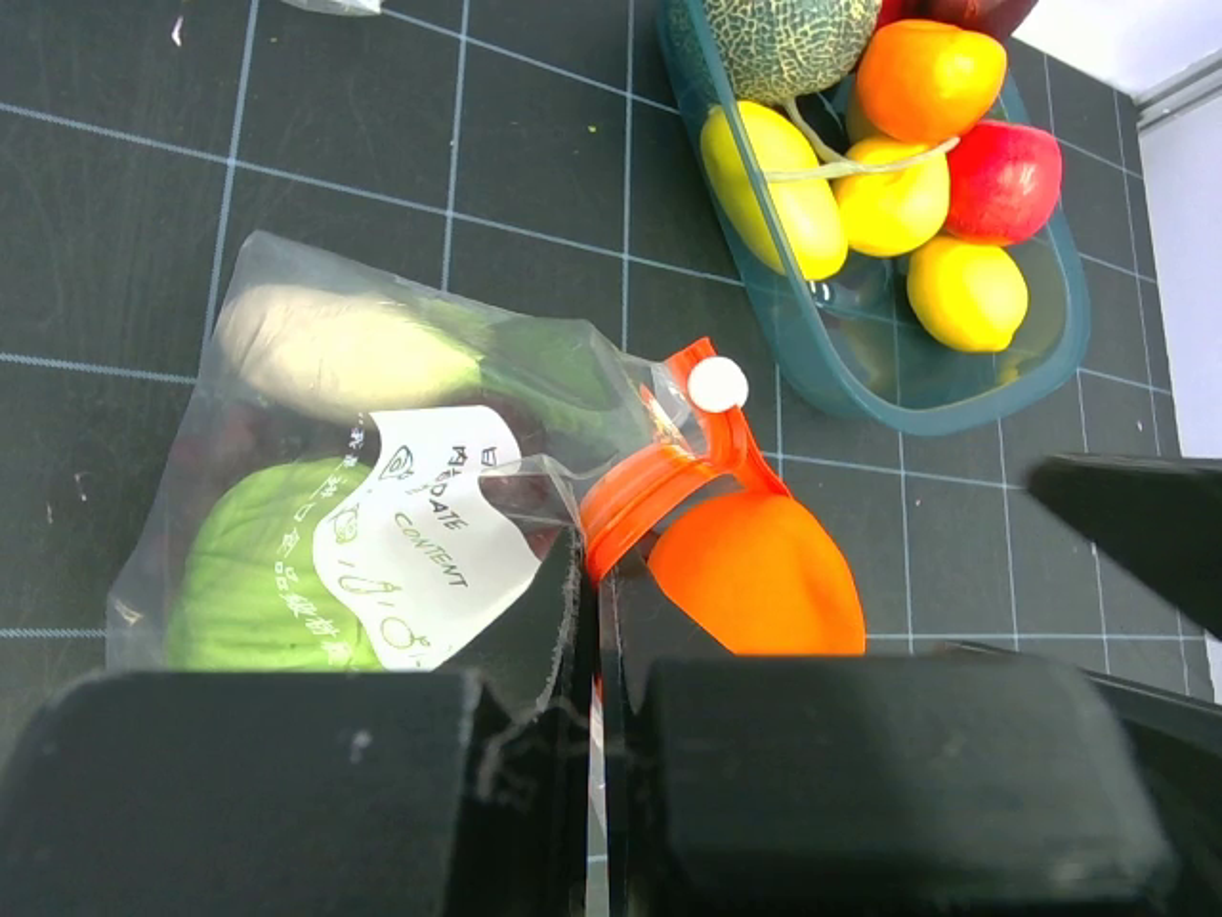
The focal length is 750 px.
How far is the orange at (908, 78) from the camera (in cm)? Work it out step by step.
Physical span ~ 7.8 cm
Edge pixels: (860, 66), (993, 99)
Apparent span = sqrt((993 - 860)**2 + (99 - 66)**2) = 137 px
Depth = focal length * physical span / apparent span = 750 * 7.8 / 137 = 42.7 cm
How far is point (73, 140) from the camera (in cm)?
32.1
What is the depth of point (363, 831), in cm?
3.0
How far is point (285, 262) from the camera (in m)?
0.347
